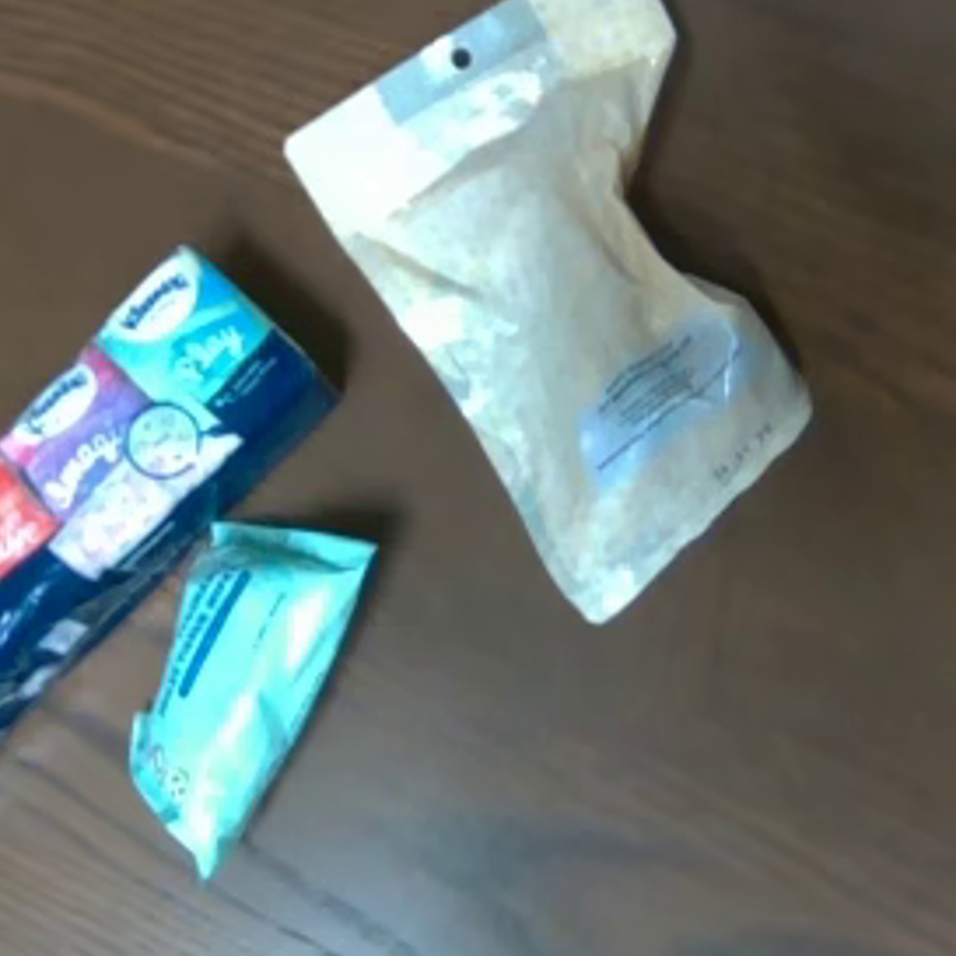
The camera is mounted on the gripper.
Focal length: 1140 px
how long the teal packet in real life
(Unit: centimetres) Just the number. 11.5
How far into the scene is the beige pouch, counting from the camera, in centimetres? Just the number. 40.2
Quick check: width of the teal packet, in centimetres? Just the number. 5.2
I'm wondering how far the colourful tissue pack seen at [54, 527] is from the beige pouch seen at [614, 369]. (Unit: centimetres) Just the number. 20.6
